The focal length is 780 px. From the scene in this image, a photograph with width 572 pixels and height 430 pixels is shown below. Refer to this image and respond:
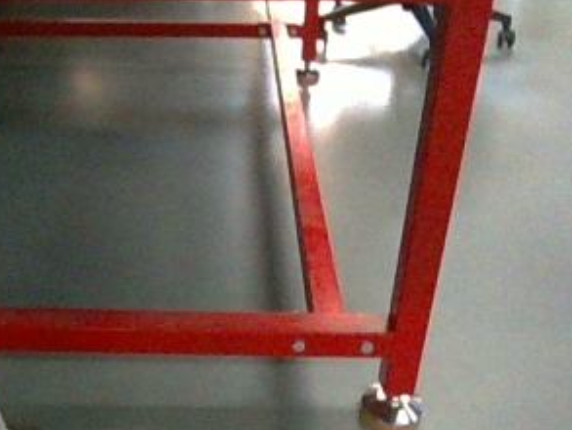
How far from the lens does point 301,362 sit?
1.114 meters

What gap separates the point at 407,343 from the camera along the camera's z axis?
0.954 m

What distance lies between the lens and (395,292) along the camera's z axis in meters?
0.939

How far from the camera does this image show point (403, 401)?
39.47 inches

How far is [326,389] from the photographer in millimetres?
1066

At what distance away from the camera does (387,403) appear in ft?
3.307

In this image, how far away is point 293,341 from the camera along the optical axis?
3.076 feet
